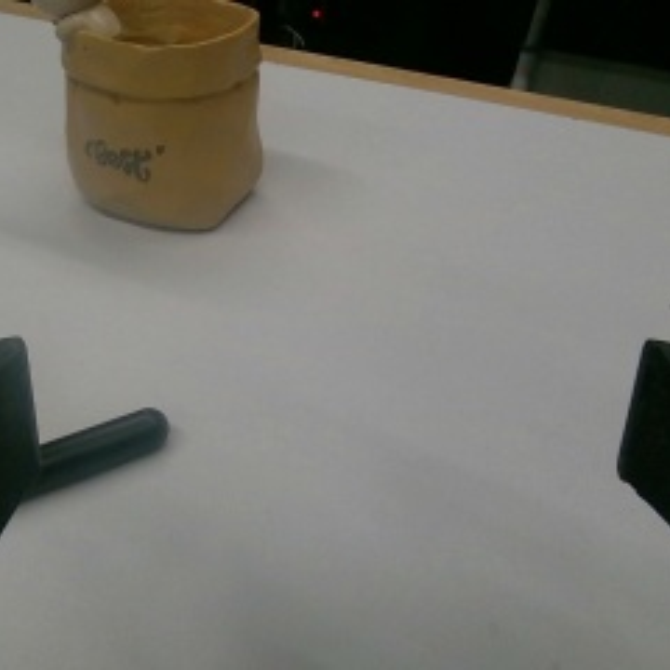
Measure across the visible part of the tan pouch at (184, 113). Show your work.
True size: about 7.5 cm
Opposite edges: (67, 116), (254, 112)
Apparent size = sqrt((254 - 67)^2 + (116 - 112)^2) = 187 px
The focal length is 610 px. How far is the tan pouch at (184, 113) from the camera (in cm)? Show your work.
Depth = focal length * true size / apparent size = 610 * 7.5 / 187 = 24.5 cm
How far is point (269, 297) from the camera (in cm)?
22.7
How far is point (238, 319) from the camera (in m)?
0.216
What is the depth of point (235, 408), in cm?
18.5
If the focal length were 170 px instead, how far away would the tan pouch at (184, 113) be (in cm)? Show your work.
Depth = focal length * true size / apparent size = 170 * 7.5 / 187 = 6.8 cm
